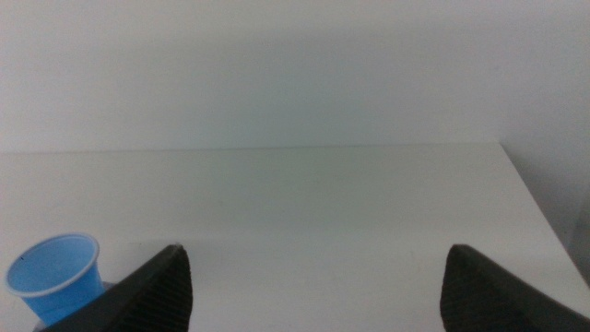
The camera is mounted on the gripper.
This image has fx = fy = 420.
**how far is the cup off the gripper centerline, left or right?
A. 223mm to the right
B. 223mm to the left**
B

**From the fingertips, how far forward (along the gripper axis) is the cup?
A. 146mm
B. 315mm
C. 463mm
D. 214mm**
D

